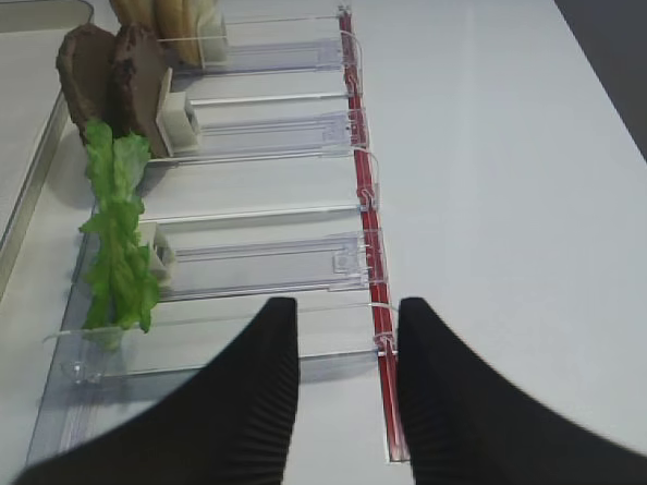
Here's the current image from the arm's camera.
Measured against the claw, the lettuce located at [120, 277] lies left.
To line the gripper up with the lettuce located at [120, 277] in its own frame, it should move 0.10 m left and 0.05 m down.
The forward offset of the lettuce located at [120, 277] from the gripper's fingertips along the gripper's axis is 0.11 m.
